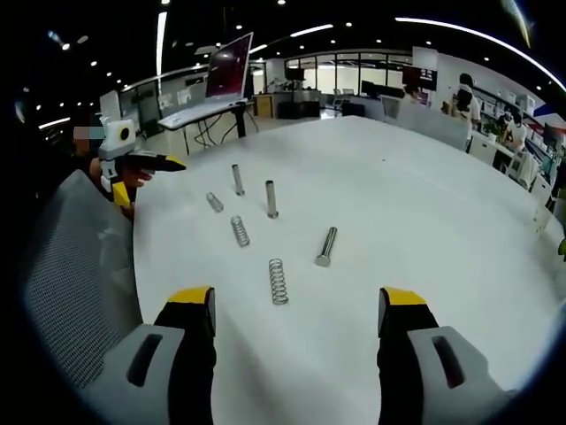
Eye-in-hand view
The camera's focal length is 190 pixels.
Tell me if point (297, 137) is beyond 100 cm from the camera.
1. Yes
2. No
2
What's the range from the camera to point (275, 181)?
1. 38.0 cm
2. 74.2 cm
1
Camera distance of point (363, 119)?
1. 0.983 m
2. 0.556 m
1
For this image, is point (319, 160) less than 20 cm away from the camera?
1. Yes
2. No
2
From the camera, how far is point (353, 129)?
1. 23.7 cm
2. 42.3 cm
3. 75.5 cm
3
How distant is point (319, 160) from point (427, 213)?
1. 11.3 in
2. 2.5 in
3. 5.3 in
1
